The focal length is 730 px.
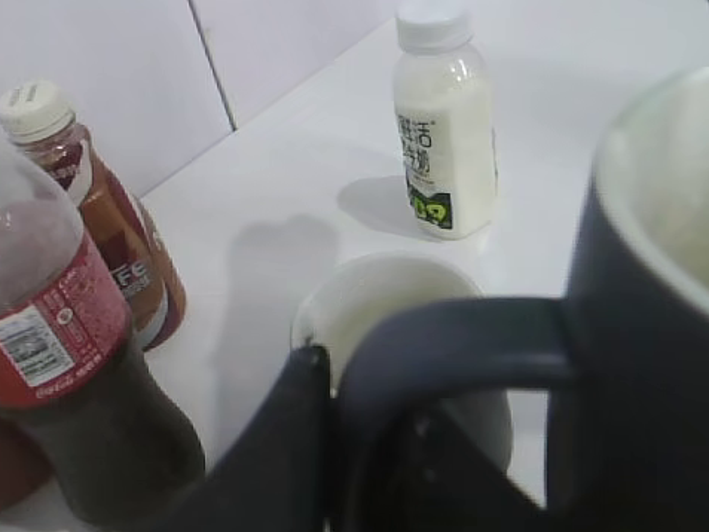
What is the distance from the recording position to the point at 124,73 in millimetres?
515

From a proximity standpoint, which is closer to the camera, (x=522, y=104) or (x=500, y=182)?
(x=500, y=182)

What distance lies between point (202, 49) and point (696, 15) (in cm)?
41.2

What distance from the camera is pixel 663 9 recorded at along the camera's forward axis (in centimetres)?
63.2

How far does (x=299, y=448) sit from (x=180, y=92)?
0.514m

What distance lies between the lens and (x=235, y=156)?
0.577m

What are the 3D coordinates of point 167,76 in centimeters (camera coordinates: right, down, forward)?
(-14.3, -14.4, 54.4)

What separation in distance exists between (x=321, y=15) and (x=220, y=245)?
27.7 cm

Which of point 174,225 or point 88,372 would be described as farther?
point 174,225

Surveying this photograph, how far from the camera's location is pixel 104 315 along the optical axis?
27.2 centimetres

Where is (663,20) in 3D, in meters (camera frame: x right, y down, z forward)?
(0.263, -0.209, 0.619)

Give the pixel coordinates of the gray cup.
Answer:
(693,321)

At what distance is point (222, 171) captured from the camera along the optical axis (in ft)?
1.855

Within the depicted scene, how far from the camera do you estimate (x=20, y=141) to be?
1.138 feet

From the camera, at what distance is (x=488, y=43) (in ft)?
2.106

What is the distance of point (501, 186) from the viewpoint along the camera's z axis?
49.4 cm

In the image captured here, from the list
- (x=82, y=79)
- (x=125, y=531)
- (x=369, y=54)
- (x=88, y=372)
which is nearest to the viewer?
(x=88, y=372)

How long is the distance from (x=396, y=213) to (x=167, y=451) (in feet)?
0.757
